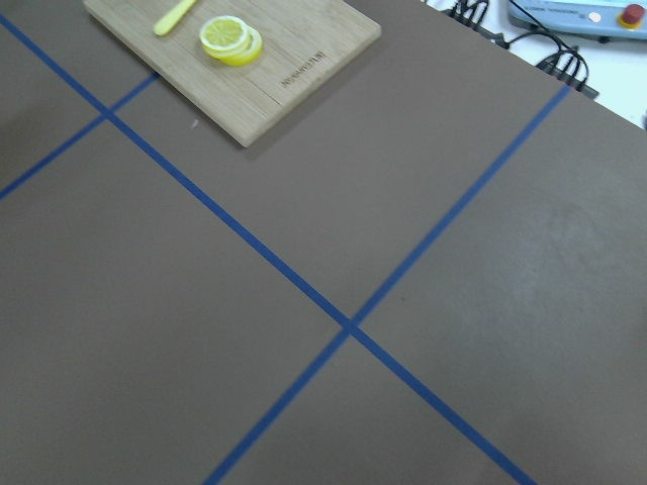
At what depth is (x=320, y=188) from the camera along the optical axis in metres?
0.529

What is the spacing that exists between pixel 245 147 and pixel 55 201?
0.228 metres

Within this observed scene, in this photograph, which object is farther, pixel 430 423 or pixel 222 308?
pixel 222 308

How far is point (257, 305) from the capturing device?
475mm

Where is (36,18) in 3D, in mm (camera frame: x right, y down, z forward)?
(-423, -327, 682)

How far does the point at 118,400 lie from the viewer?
17.35 inches

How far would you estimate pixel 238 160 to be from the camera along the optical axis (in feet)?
1.804

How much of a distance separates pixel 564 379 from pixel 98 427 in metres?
0.432

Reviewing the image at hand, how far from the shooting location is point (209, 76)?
588 mm

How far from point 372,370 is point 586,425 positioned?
0.636ft

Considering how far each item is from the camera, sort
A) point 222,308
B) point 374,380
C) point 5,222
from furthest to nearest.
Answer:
point 5,222, point 222,308, point 374,380

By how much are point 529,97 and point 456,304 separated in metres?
0.289

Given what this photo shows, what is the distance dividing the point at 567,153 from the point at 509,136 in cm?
6.7

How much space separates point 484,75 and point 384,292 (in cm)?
32.0

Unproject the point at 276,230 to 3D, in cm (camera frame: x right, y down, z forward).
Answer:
(-5.3, -1.1, 50.9)

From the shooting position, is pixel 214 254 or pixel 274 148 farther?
pixel 274 148

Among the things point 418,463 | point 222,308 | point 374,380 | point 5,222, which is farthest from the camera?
point 5,222

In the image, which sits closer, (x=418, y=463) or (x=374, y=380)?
(x=418, y=463)

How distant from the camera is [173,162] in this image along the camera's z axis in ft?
1.819

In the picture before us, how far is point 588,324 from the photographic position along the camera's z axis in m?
0.451

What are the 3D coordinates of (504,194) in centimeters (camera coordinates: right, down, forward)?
(19.9, -5.2, 51.7)

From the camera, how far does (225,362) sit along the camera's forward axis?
0.452m

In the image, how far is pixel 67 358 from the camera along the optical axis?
1.508 feet
